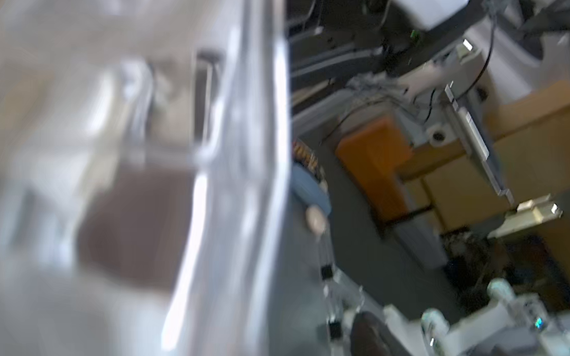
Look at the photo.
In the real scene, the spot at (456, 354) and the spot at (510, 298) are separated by 15.7 cm, point to point.
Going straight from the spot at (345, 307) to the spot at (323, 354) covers 15.6 cm.
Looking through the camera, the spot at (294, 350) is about 57.6 cm away.
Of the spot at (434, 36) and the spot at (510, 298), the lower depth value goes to the spot at (434, 36).
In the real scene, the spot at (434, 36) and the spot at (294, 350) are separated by 46.2 cm, point to point.
